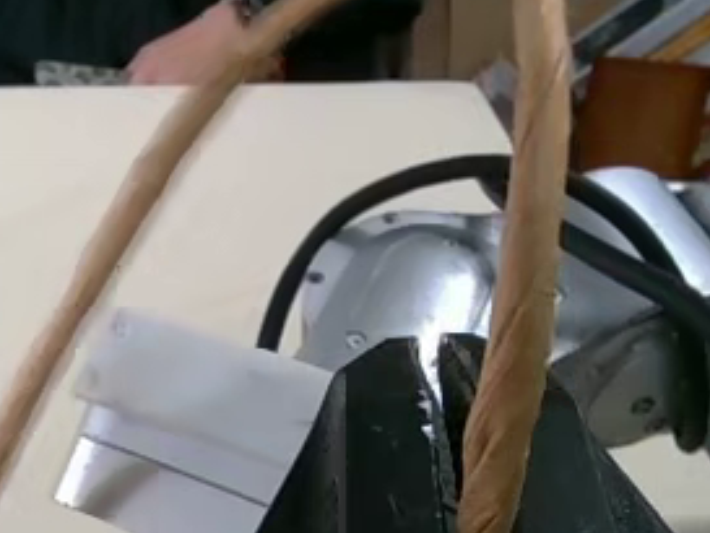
Which of pixel [407, 295] or pixel [394, 443] is the shorter distance from the camera?

pixel [394, 443]

nearer the camera? pixel [552, 409] or pixel [141, 6]

pixel [552, 409]

Which is the more faraway one, pixel [529, 245] or pixel [115, 448]?

pixel [115, 448]

What distance is pixel [118, 334] from the camera at?

0.128 metres

In three-dimensional space, how far apart are pixel [394, 443] and pixel [118, 334]?

0.065 metres

